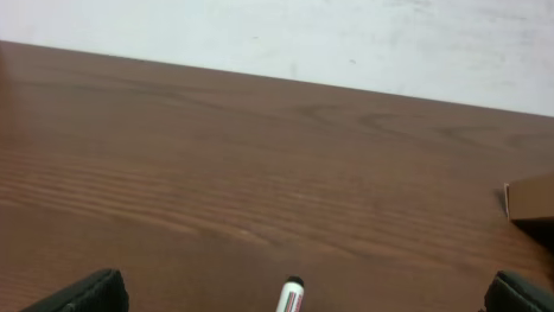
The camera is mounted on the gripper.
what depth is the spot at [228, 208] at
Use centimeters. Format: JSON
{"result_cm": 36.3}
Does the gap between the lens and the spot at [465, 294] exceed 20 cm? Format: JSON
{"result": true}
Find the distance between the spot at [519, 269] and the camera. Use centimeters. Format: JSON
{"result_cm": 31.8}
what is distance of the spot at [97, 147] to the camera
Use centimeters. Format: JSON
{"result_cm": 43.1}
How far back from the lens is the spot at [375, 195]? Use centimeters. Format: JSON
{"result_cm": 39.1}
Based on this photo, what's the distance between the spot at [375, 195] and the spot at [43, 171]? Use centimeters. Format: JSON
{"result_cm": 33.1}
